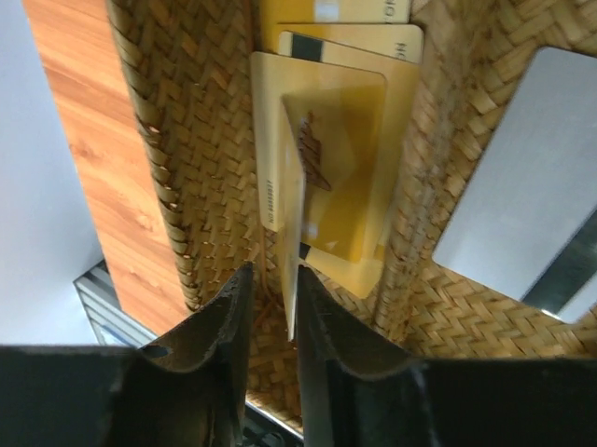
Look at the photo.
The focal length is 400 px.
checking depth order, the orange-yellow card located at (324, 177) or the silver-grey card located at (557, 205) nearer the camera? The silver-grey card.
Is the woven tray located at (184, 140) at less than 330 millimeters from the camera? Yes.
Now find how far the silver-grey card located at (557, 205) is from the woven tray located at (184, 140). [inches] ~4.9 inches.
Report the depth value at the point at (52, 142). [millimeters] ~327 millimeters.
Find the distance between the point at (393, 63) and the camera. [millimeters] ~130 millimeters.
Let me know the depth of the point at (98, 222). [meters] ~0.323 meters.
